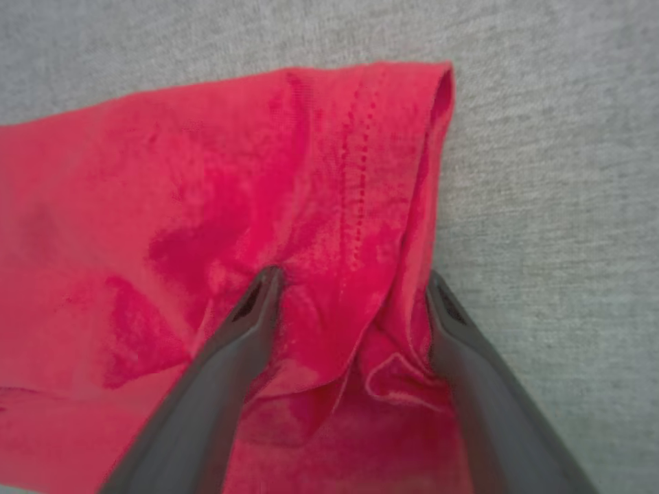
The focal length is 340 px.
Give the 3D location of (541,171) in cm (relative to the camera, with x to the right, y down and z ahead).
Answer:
(5.1, -1.8, 7.8)

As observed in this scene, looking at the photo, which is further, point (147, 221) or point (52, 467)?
point (52, 467)

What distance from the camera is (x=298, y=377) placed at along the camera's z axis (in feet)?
0.32

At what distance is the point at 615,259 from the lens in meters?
0.08

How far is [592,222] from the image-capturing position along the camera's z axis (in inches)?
3.05

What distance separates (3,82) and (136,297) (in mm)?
99

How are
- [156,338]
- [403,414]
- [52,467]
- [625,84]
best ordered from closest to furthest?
[625,84]
[403,414]
[156,338]
[52,467]

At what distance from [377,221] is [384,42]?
4.5 centimetres

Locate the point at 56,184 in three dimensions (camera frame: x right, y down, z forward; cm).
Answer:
(-8.9, -2.1, 10.9)

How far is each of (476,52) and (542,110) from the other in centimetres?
2.1

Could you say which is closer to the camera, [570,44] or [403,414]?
[570,44]

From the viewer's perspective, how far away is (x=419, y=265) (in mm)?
86

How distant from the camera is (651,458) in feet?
0.28

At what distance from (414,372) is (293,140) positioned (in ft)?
0.23

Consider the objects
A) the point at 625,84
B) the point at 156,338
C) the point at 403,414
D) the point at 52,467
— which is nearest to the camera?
the point at 625,84

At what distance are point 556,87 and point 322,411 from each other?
0.10 meters

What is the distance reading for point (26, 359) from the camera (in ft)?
0.46

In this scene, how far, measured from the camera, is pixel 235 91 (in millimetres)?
93

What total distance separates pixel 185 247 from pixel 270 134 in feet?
0.14

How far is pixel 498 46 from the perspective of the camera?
7.6 cm

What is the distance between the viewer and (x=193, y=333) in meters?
0.11

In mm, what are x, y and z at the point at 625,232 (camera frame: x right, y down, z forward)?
(69, -3, 76)

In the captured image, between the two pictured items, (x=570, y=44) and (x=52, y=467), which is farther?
(x=52, y=467)
